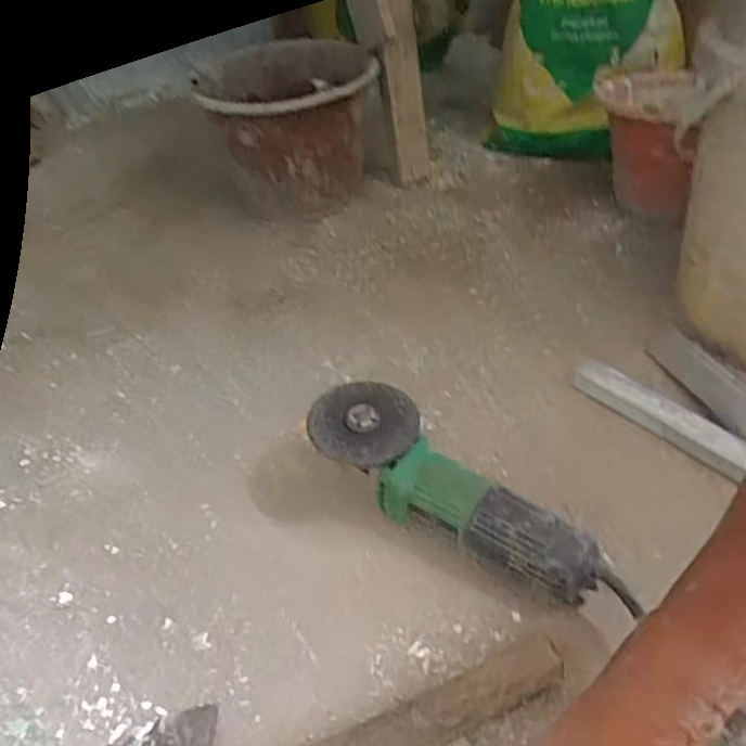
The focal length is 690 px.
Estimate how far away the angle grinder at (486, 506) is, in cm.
59.2
